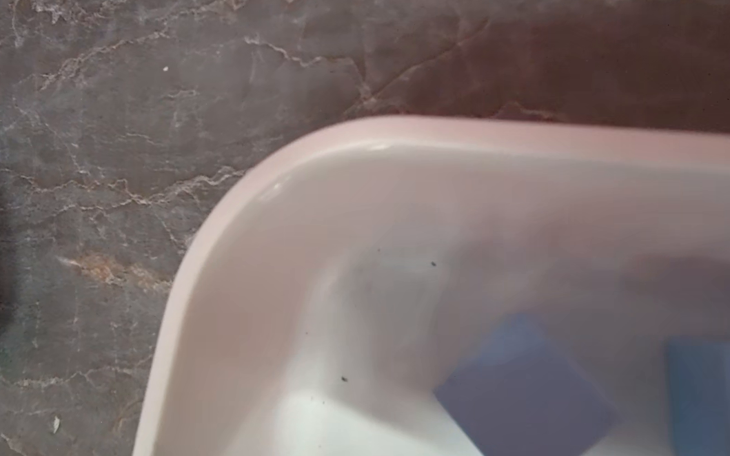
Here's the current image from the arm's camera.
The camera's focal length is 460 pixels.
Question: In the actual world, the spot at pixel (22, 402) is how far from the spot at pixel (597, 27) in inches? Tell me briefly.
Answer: Looks like 10.1 inches.

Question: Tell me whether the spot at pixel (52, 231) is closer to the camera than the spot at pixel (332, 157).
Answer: Nope

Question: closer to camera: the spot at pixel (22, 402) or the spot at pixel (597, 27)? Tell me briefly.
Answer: The spot at pixel (597, 27) is closer.

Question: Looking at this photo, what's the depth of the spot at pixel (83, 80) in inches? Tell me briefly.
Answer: About 8.0 inches.

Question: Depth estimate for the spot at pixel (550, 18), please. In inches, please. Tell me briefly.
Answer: 6.3 inches, roughly.

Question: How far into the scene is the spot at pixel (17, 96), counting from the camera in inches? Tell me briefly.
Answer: 8.3 inches, roughly.

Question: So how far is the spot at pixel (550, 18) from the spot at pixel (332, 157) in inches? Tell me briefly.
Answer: 3.9 inches

